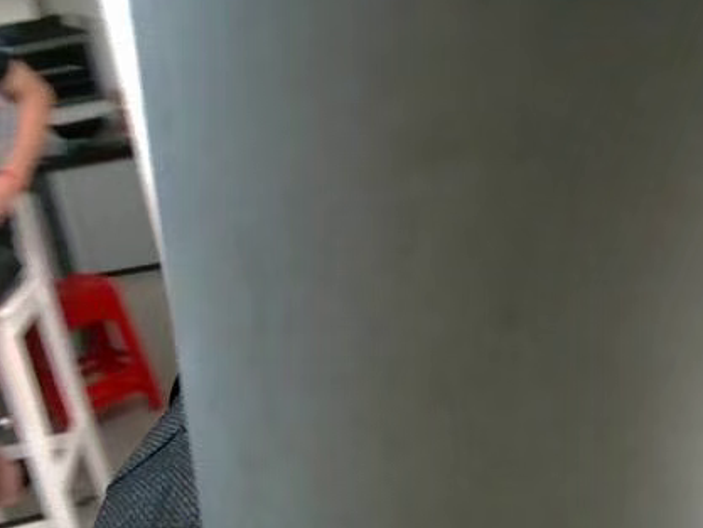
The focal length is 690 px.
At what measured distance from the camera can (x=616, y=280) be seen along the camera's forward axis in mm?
47

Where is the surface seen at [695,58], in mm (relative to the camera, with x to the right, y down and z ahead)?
(22, -13, 44)

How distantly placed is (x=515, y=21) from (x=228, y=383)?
36 mm

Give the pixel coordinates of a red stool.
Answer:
(118, 351)

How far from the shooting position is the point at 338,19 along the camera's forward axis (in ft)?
0.148

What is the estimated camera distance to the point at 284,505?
5.7 cm

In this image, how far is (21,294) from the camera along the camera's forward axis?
3.674 ft

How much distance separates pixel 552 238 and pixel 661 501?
2.4 centimetres

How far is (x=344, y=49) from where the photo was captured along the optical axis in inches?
1.79

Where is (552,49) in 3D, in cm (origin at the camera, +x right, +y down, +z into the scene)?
(1.3, -1.4, 4.3)

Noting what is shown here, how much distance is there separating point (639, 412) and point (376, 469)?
2.0cm

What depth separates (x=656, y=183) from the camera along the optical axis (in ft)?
0.149

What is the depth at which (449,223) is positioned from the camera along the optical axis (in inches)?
1.85

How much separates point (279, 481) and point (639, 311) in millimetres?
31

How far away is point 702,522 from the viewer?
2.18 inches
